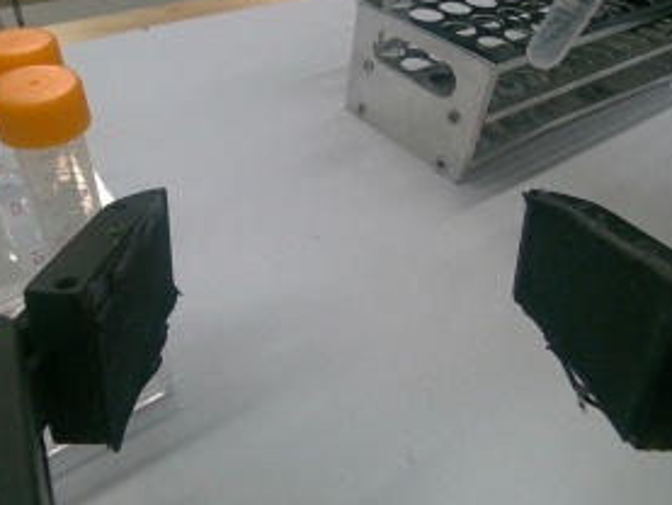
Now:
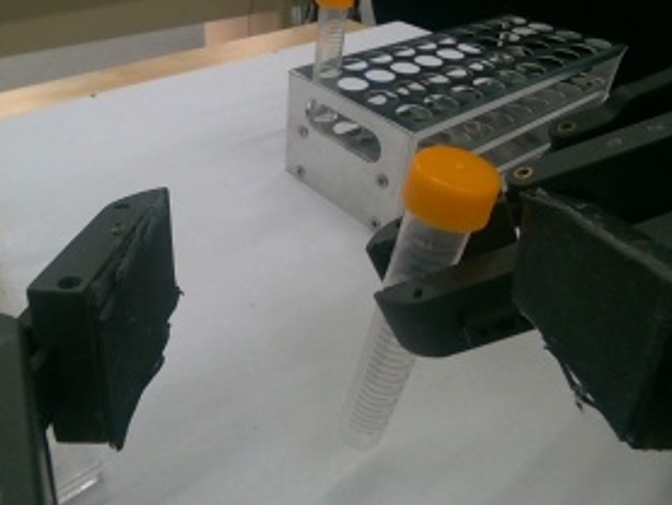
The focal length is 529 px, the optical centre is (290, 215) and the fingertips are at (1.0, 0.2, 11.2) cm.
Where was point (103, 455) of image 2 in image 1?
[171, 367]
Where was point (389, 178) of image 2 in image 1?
[462, 114]
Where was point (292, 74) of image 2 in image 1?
[361, 3]
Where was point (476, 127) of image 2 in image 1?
[555, 67]
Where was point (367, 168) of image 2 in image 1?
[437, 104]
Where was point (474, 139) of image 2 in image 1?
[550, 80]
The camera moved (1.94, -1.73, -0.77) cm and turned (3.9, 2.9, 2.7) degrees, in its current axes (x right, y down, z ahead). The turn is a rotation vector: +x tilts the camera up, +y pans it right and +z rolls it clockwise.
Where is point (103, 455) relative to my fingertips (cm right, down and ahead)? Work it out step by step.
Match in image 1: (171, 367)
Lens distortion: small
With the camera's turn undone = (171, 367) rotated by (-3.9, -2.9, -2.7) degrees = (148, 415)
Disparity in x = 148 − 103 = 45 px
Pixels from centre = 148 − 290 = -142 px
Depth = (focal length × move right − pixels from centre × move ahead) / disparity = (529 × 1.94 − (-142) × (-0.77)) / 45 = (1026.26 − 109.34) / 45 = 916.92 / 45 = 20.4 cm
Right of the camera = (x − centre x) × depth / focal length = (103 − 290) × 20.4 / 529 = -7.2 cm
Down from the camera = (y − centre y) × depth / focal length = (455 − 215) × 20.4 / 529 = 9.3 cm
Offset = (right, down, depth) − fingertips = (-7.2, 9.3, 20.4) − (1.0, 0.2, 11.2) = (-8.2, 9.1, 9.2) cm
Between the fingers? no
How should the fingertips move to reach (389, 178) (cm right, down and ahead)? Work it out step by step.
Match in image 1: (462, 114)
Lens distortion: small
With the camera's turn undone = (462, 114) rotated by (-3.9, -2.9, -2.7) degrees = (427, 145)
Disparity in x = 427 − 389 = 38 px
Pixels from centre = 427 − 290 = 137 px
Depth = (focal length × move right − pixels from centre × move ahead) / disparity = (529 × 1.94 − 137 × (-0.77)) / 38 = (1026.26 − (-105.49)) / 38 = 1131.75 / 38 = 29.8 cm
Right of the camera = (x − centre x) × depth / focal length = (389 − 290) × 29.8 / 529 = 5.6 cm
Down from the camera = (y − centre y) × depth / focal length = (178 − 215) × 29.8 / 529 = -2.1 cm
Offset = (right, down, depth) − fingertips = (5.6, -2.1, 29.8) − (1.0, 0.2, 11.2) = (4.6, -2.3, 18.6) cm
Between the fingers? no
